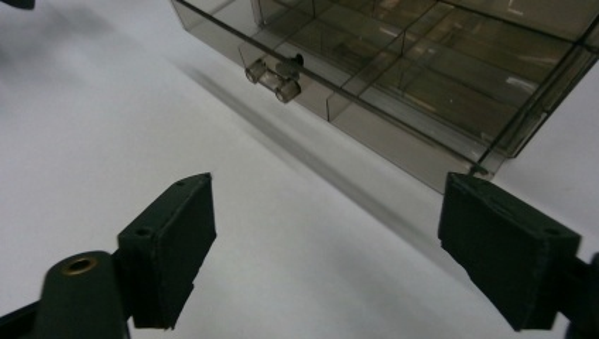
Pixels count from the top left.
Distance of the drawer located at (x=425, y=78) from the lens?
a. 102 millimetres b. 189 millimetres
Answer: b
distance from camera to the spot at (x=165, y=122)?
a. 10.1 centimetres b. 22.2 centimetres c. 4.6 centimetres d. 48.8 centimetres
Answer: b
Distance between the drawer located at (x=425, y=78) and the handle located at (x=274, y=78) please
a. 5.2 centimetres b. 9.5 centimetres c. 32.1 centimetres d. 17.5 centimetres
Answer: b
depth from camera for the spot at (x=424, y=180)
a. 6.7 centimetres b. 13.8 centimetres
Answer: b
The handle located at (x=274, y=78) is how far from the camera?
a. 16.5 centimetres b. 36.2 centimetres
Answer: a
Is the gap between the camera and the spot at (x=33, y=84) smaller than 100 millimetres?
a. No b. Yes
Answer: a
